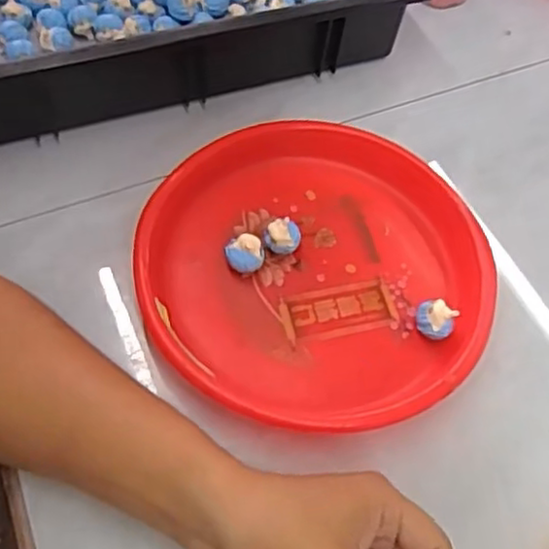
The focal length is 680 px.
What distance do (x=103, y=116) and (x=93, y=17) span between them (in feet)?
0.352

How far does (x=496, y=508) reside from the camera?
1.482 feet

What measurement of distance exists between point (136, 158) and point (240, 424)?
24.3 cm

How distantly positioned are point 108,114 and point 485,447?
15.58 inches

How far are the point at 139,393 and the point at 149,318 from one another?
0.076m

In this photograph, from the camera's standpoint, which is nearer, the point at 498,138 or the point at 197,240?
the point at 197,240

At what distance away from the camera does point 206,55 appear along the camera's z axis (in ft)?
1.774

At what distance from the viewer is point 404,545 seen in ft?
1.241

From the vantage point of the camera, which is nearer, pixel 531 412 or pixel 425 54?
pixel 531 412

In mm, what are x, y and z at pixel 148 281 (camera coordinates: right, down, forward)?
(-87, 3, 478)

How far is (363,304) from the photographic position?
20.15 inches

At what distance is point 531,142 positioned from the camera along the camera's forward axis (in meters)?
0.608

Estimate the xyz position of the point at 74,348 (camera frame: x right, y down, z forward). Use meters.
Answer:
(-0.119, 0.043, 0.418)

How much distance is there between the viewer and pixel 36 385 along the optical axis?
387 mm

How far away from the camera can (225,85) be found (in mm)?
599

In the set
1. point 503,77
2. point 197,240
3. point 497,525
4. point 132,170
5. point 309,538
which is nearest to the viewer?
point 309,538

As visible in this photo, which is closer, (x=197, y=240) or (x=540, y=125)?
(x=197, y=240)

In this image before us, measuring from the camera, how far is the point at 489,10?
69.0 cm

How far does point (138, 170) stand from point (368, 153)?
19.2cm

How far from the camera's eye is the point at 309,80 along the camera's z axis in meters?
0.626

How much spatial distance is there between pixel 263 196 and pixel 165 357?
163mm

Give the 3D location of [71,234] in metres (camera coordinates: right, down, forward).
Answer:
(-0.158, -0.032, 0.534)

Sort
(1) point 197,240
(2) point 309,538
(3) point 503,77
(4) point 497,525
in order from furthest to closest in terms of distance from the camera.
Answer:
(3) point 503,77
(1) point 197,240
(4) point 497,525
(2) point 309,538
